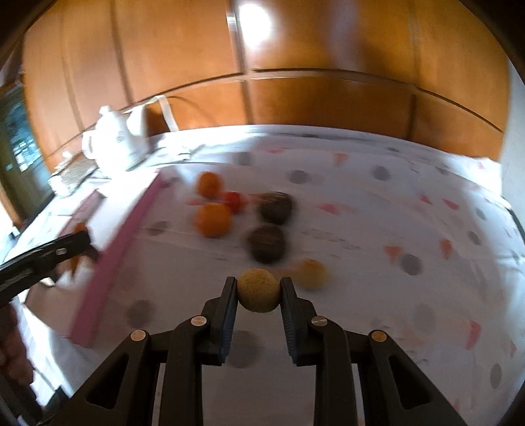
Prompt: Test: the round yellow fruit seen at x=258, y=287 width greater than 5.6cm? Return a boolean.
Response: false

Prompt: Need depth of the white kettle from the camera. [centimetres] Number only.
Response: 36.6

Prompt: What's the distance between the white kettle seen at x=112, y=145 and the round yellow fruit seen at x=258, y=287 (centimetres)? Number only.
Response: 50.0

